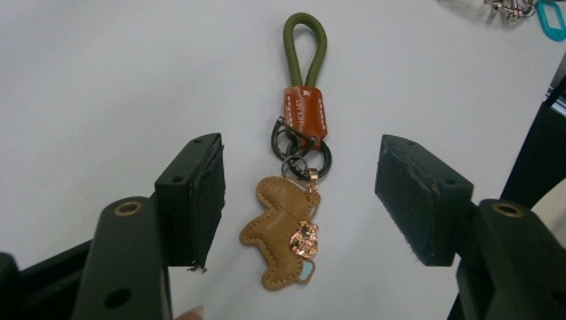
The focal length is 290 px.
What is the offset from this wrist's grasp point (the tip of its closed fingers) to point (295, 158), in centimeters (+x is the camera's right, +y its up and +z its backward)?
(0.3, -0.3, -6.3)

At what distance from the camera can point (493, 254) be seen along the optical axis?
6.1cm

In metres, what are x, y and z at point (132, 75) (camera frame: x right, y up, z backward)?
(-0.094, 0.053, -0.180)

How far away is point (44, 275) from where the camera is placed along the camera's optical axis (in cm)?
6.4

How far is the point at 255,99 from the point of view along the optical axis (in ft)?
0.612

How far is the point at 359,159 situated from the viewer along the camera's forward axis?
18.1cm

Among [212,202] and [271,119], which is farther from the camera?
[271,119]

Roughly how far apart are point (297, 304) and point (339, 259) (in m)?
0.032

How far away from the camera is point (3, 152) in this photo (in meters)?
0.152

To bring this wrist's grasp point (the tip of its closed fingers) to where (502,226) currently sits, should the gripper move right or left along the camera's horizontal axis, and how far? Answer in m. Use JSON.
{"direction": "right", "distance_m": 0.046}

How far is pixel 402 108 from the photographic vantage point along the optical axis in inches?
7.93

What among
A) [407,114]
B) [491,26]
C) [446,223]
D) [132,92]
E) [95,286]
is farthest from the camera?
[491,26]

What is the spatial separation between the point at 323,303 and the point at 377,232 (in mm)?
49

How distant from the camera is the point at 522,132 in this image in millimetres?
210

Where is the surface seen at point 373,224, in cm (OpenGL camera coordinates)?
(5.2, -3.7, -16.7)

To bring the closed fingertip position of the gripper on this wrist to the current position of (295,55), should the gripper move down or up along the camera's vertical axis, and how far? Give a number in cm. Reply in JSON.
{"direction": "up", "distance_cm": 6.7}

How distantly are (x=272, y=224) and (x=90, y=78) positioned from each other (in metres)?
0.142

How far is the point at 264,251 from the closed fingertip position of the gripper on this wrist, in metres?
0.068

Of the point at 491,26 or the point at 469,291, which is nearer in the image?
the point at 469,291

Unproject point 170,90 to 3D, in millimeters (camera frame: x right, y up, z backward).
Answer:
(-70, 44, -180)

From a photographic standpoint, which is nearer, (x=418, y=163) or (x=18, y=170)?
(x=418, y=163)

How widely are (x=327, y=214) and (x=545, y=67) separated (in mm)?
234

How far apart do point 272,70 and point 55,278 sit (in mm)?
165

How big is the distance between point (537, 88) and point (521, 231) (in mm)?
234

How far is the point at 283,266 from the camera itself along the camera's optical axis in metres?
0.147

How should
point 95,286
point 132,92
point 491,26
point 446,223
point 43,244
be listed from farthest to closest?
point 491,26 > point 132,92 > point 43,244 > point 446,223 > point 95,286

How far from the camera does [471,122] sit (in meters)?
0.206
